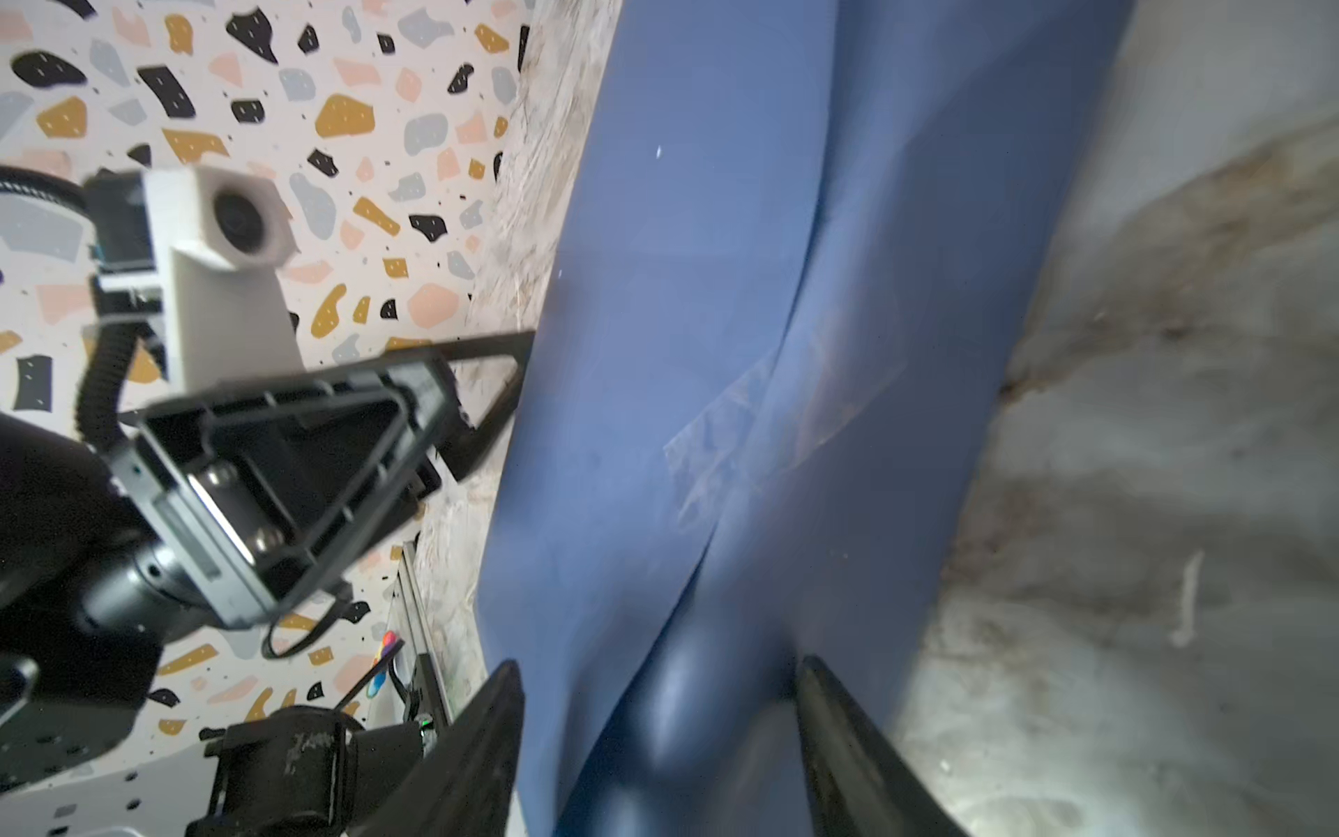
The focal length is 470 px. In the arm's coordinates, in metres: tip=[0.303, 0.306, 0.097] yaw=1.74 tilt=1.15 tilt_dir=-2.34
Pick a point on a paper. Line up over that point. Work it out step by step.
Paper: pixel (689, 290)
Where the gripper would land: (654, 682)
Offset right in the picture ≈ 0.022 m
Offset up in the picture ≈ 0.073 m
Picture right, in the arm's axes = (cos(yaw), sin(yaw)) = (cos(1.74), sin(1.74)) = (-0.168, 0.986)
Picture up, in the arm's axes = (-sin(yaw), cos(yaw)) = (-0.986, -0.168)
Move = offset right * picture right + offset up * picture up = 0.022 * (-0.168, 0.986) + 0.073 * (-0.986, -0.168) = (-0.076, 0.009) m
Target = tip + move = (0.303, 0.306) + (-0.076, 0.009) = (0.227, 0.315) m
Length of the move = sqrt((-0.076)^2 + 0.009^2) = 0.077 m
Lined up already (within 0.02 m)? 0.077 >= 0.02, so no
